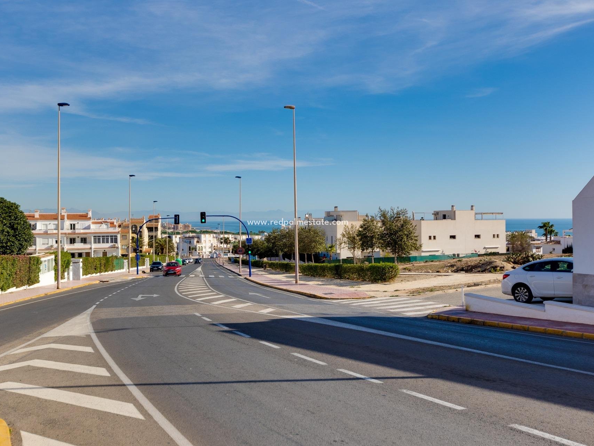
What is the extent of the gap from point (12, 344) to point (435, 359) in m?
10.6

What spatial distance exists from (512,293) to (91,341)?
14.4 meters

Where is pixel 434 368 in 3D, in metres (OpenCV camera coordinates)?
(2.59, 2.73, 9.16)

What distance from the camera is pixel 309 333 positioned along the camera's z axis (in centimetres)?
1336

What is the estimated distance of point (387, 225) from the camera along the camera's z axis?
177 ft

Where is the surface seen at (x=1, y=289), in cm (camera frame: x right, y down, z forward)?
(-1903, 425, 3139)

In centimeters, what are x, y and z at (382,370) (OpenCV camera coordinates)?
(157, 273, 899)

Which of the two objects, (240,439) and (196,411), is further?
(196,411)

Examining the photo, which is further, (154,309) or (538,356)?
(154,309)

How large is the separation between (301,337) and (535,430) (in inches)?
294

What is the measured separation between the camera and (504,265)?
40.7m

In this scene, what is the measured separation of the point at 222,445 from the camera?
5.61 m

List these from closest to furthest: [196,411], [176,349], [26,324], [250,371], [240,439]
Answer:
[240,439]
[196,411]
[250,371]
[176,349]
[26,324]

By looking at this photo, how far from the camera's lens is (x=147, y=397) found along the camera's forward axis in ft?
24.6

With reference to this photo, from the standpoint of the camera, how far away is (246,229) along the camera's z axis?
5532cm

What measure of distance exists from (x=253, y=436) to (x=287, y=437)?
0.40 metres

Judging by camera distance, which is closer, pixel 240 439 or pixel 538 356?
pixel 240 439

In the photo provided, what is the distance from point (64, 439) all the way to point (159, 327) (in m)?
9.07

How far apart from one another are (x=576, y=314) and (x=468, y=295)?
415 cm

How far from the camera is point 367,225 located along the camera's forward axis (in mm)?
55235

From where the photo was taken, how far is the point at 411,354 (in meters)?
10.4

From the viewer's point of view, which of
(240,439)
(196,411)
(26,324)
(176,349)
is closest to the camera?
(240,439)

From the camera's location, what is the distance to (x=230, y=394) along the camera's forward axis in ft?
24.8
